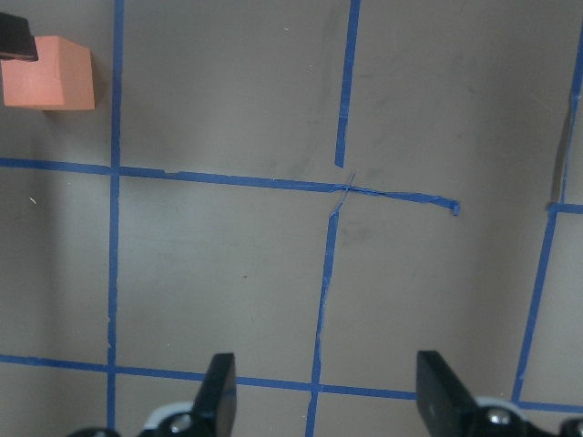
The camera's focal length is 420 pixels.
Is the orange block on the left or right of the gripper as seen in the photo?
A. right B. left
B. left
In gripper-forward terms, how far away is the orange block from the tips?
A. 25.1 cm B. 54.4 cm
A. 25.1 cm
